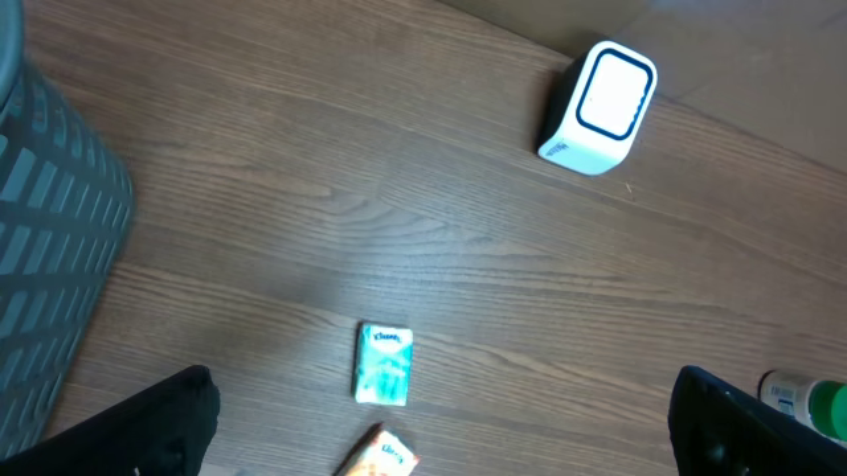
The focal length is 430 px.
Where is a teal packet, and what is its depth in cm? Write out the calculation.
Position in the image: (384, 358)
Edges: (380, 404), (387, 326)
Apparent size = √((387 - 380)² + (404 - 326)²) = 78 px
Physical size ≈ 7.5 cm
Distance from the camera = focal length × physical size / apparent size = 430 × 7.5 / 78 = 41.3 cm
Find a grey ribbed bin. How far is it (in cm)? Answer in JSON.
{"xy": [66, 187], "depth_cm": 24.7}
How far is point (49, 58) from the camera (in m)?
0.394
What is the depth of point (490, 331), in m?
0.479
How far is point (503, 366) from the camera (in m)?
0.479
